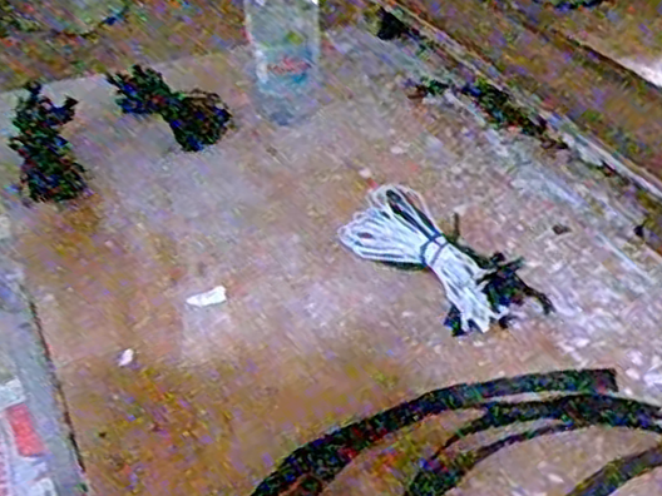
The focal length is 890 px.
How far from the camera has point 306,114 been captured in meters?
0.90

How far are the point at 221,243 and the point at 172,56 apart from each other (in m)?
0.22

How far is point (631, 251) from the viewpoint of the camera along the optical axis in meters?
0.69

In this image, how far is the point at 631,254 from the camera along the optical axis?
27.05 inches

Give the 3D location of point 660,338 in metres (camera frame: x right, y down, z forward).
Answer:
(0.228, 0.063, 0.609)

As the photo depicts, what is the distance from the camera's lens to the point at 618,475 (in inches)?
20.42

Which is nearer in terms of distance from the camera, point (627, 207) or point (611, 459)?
point (611, 459)

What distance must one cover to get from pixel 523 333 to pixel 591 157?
0.22 meters

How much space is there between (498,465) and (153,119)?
0.48 meters

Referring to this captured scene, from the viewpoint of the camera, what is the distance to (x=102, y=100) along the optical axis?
847mm

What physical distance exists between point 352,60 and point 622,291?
15.60 inches

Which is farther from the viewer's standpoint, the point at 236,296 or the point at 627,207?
the point at 627,207

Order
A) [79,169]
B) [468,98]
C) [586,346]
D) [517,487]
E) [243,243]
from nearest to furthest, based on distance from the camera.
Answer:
[517,487]
[586,346]
[243,243]
[79,169]
[468,98]

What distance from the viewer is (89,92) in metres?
0.84

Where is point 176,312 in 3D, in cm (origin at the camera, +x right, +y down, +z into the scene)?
(-11.2, 4.7, 64.4)

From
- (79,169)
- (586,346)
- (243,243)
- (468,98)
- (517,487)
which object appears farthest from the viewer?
(468,98)

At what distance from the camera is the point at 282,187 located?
79.1 centimetres

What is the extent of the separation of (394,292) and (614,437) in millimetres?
184

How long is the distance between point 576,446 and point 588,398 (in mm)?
35

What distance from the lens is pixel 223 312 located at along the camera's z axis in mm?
645

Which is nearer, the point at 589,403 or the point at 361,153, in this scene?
the point at 589,403

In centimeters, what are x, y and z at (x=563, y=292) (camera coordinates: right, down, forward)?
(17.1, 3.3, 65.0)

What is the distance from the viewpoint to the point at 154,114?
2.756 ft
